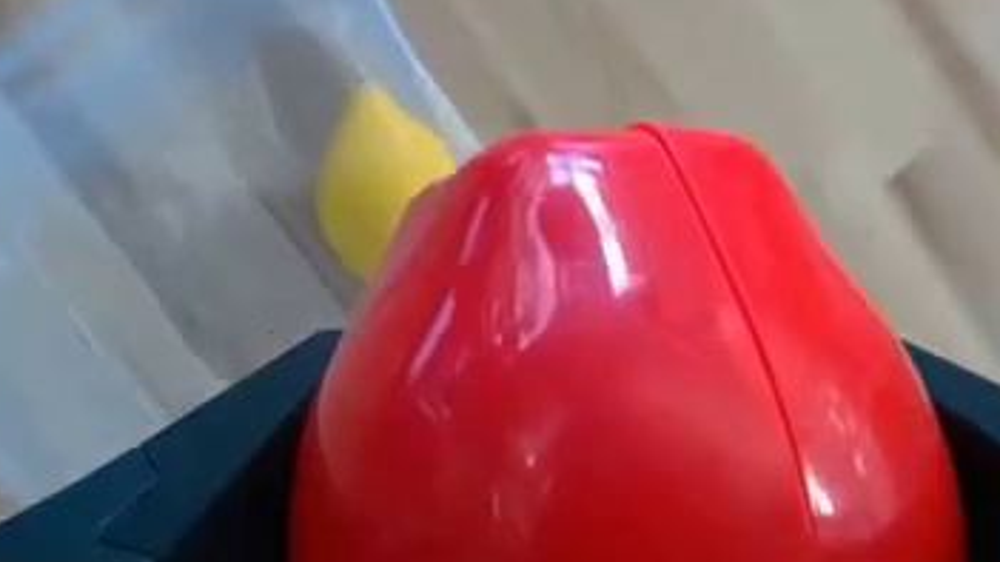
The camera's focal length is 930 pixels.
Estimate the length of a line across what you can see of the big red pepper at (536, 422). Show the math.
Actual span ≈ 5.3 cm
Endpoints: (309, 422), (938, 422)
Apparent span = 938 - 309 = 629 px
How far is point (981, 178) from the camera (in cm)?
34.3
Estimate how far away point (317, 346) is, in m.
0.101
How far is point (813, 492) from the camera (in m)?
0.066
